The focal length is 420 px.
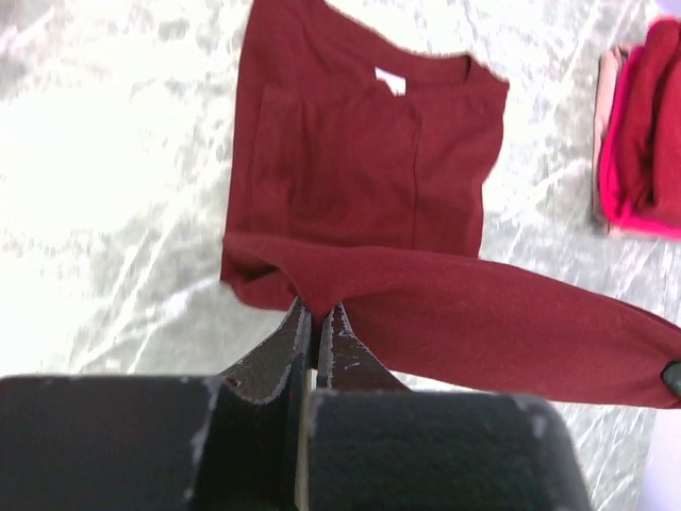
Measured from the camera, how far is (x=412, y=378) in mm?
388

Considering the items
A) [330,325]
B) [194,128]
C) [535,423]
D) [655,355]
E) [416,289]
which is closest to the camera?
[535,423]

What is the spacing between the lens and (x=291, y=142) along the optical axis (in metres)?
0.30

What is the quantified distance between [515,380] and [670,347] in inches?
3.87

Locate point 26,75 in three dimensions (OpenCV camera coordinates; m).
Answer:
(-0.176, -0.103, 0.232)

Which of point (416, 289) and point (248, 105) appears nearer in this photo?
point (416, 289)

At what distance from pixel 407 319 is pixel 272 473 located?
4.67 inches

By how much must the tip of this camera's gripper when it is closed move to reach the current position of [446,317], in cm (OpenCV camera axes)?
(5.2, 0.8, 2.8)

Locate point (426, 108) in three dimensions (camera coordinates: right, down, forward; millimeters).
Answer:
(75, -129, 357)

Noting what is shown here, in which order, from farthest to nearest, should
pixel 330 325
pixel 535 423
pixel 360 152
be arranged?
1. pixel 360 152
2. pixel 330 325
3. pixel 535 423

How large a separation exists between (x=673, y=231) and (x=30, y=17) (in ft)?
2.08

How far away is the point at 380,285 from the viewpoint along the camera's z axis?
0.16m

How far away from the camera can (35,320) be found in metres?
0.25

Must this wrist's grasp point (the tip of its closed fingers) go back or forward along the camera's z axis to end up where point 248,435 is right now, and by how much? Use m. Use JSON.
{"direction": "back", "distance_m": 0.101}

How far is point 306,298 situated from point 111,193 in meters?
0.18

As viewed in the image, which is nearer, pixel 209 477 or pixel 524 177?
pixel 209 477

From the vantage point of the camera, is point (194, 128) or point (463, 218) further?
point (463, 218)

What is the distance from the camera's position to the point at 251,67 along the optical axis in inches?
11.29

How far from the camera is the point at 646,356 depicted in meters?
0.23

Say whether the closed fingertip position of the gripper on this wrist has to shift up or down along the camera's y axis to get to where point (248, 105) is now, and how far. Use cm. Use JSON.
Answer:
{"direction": "up", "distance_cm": 12.4}

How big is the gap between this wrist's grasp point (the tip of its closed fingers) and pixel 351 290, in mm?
14

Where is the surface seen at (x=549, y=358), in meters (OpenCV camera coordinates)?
(0.102, 0.049, 0.201)

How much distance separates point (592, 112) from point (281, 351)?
522 millimetres

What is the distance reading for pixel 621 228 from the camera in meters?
0.47

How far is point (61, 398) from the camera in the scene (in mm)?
33

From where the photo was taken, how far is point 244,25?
28.4cm

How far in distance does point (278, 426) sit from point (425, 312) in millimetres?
128
